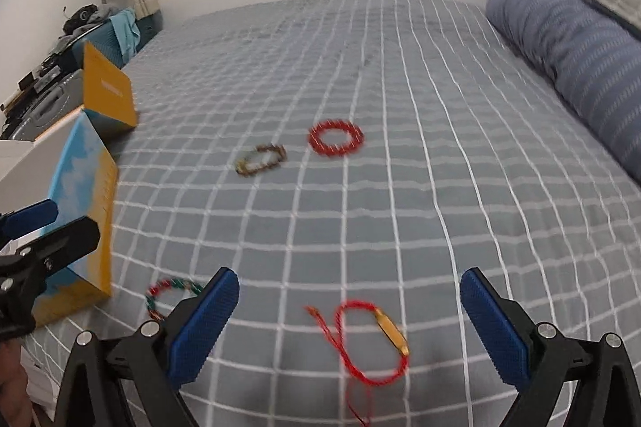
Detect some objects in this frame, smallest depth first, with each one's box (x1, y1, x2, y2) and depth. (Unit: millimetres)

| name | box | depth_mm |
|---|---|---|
| green and red bracelet | [145, 278, 203, 321] | 214 |
| brown bead bracelet | [235, 144, 287, 177] | 312 |
| red string bracelet | [308, 120, 364, 157] | 347 |

